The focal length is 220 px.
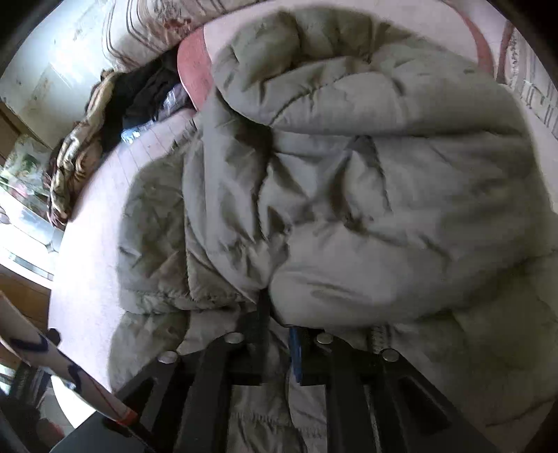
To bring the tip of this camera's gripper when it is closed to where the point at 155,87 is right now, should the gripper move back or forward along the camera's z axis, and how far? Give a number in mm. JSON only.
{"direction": "forward", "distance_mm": 261}

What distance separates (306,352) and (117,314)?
0.27m

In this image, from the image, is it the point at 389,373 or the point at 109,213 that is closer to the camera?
the point at 389,373

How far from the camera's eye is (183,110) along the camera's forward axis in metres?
0.42

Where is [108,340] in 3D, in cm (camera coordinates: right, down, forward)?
(-23.1, 13.8, 20.2)

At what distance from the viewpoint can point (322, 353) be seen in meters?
0.07

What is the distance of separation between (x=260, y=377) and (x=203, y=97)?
1.620ft

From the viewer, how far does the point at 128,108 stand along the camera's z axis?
1.310 ft

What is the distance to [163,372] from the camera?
0.05 metres

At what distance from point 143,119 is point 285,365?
0.60 metres

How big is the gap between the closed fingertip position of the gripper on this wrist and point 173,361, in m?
0.08

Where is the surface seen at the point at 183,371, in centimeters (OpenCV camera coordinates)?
(-3.3, 4.6, 6.0)

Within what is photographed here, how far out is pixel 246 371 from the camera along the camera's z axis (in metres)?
0.06

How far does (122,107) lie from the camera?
415 mm

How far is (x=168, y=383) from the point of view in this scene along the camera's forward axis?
0.161ft

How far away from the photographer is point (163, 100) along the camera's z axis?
15.85 inches

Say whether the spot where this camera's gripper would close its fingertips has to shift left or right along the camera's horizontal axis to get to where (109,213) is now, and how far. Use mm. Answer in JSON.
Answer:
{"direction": "left", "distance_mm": 329}

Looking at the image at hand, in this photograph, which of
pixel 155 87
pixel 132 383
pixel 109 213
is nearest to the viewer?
pixel 132 383

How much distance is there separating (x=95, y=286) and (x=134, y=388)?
335 mm

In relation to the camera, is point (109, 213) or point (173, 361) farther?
point (109, 213)

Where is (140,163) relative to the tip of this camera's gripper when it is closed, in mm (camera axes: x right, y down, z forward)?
(-285, -195, 231)

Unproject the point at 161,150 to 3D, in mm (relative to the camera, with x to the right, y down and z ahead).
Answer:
(-230, -179, 358)

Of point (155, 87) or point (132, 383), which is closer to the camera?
point (132, 383)

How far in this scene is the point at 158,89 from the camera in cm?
39.1

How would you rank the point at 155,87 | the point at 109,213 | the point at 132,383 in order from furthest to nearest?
the point at 155,87 > the point at 109,213 > the point at 132,383

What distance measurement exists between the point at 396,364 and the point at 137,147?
0.56m

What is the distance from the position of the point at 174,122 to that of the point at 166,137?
61mm
